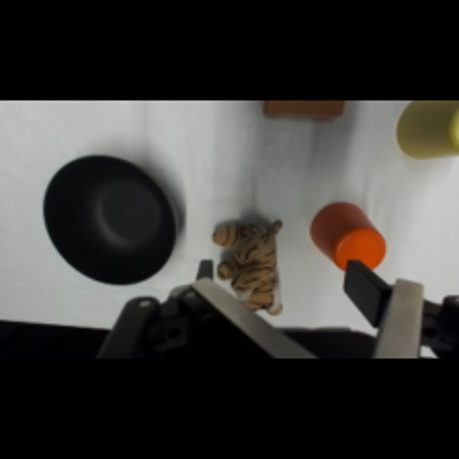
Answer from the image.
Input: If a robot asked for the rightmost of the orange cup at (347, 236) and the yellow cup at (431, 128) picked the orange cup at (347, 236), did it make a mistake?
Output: yes
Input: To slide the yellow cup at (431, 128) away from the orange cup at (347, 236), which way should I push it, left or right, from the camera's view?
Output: right
